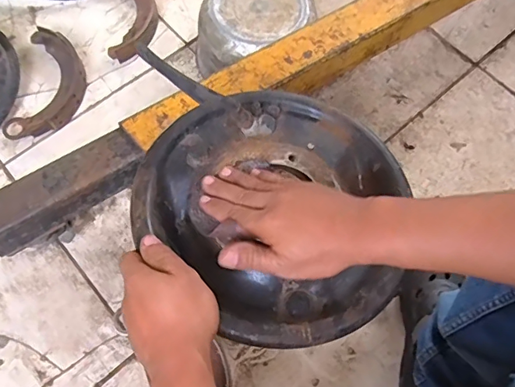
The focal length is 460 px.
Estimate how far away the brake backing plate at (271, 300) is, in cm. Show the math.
Edge pixels: (132, 194), (412, 194)
Real span across the view ≈ 27.5 cm
Apparent span = 412 − 132 = 280 px
Depth = focal length × real span / apparent span = 460 × 27.5 / 280 = 45.2 cm
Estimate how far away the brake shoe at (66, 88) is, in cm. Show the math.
Edge pixels: (50, 29), (15, 140)
Real span across the view ≈ 21.5 cm
Apparent span = √((50 − 15)² + (140 − 29)²) = 116 px
Depth = focal length × real span / apparent span = 460 × 21.5 / 116 = 85.3 cm
